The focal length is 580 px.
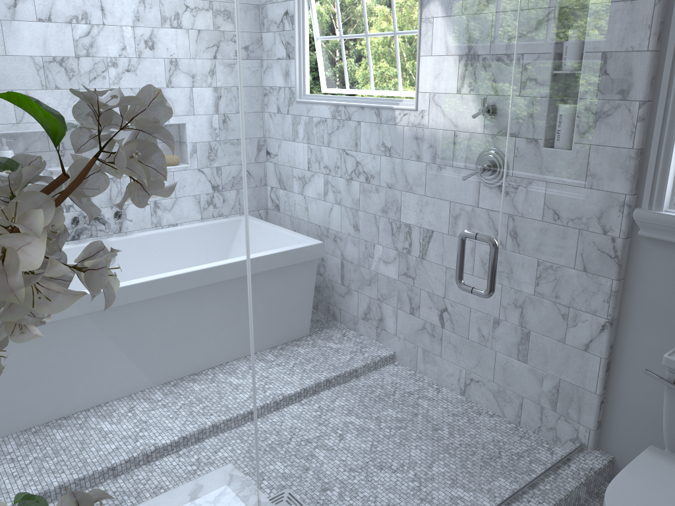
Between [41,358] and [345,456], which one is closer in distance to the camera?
[345,456]

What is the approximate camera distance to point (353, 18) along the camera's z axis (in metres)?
5.05

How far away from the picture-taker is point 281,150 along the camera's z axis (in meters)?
5.11

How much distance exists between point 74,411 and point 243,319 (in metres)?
1.20

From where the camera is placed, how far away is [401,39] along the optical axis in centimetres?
485

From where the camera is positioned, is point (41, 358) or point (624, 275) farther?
point (41, 358)

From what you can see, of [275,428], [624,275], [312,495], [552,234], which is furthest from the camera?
[552,234]

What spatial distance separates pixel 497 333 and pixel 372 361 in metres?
0.85

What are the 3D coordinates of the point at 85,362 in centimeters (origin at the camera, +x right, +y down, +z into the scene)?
(-163, 70, 378)

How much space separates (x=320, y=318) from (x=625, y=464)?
2483 millimetres

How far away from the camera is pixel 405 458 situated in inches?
127

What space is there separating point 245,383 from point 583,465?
2083 millimetres

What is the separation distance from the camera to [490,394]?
3869mm

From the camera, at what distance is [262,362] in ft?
12.8

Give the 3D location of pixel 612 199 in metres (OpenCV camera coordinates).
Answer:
(2.04, -0.40, 4.34)

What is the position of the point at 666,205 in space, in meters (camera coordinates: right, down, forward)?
(1.14, -0.17, 2.03)

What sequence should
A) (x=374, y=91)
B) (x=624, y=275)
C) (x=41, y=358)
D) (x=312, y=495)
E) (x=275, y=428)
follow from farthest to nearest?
(x=374, y=91), (x=41, y=358), (x=275, y=428), (x=312, y=495), (x=624, y=275)

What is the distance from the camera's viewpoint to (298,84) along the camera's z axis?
5.12 metres

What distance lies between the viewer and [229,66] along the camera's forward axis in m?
5.26

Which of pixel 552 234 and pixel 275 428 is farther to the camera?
pixel 552 234

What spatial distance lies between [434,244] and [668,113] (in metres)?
2.26

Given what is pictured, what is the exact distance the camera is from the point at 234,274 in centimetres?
411

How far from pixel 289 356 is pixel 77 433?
1370mm
